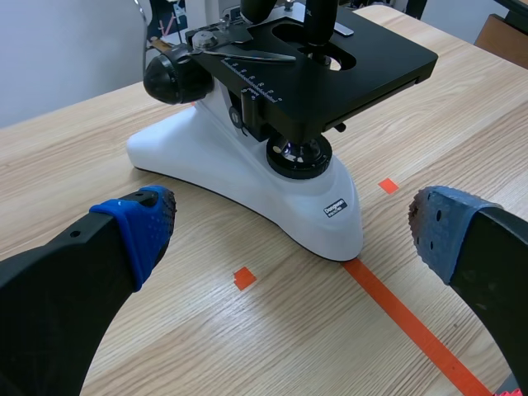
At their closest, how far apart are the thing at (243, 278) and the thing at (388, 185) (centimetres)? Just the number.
19.5

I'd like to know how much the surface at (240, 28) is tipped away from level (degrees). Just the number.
0

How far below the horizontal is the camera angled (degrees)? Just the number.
51

